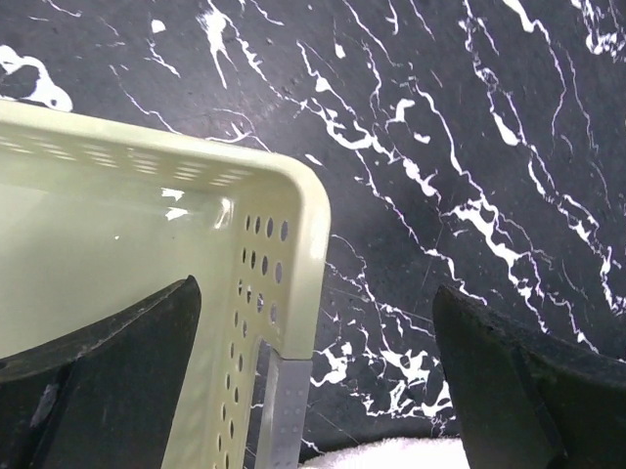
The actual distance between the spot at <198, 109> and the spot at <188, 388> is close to 0.14 meters.
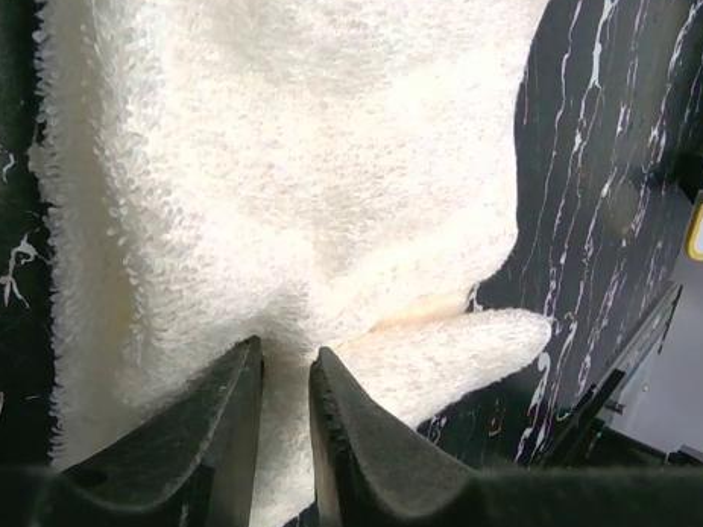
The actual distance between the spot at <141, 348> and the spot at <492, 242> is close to 0.13 meters.
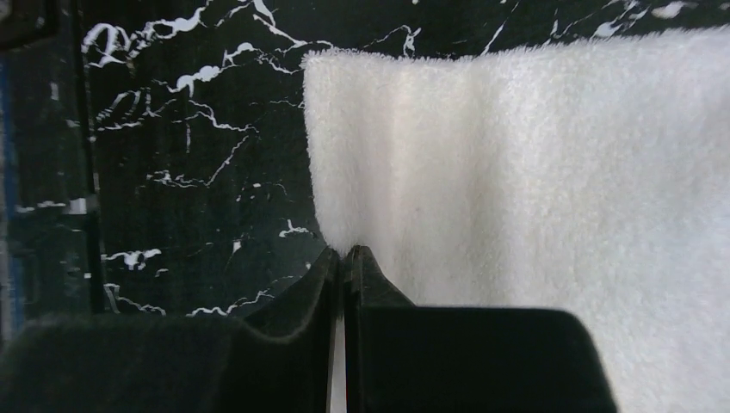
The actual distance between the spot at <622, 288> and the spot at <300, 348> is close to 0.13 meters.
